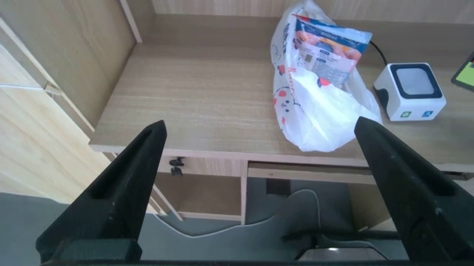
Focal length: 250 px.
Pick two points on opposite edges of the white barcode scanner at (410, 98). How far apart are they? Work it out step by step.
Real size ≈ 11.7 cm
Endpoints: (409, 63), (411, 120)
Size in pixels = √((411 - 409)² + (120 - 63)²) = 57 px
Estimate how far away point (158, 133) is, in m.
0.117
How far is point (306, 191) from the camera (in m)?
1.112
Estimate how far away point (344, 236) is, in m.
1.005
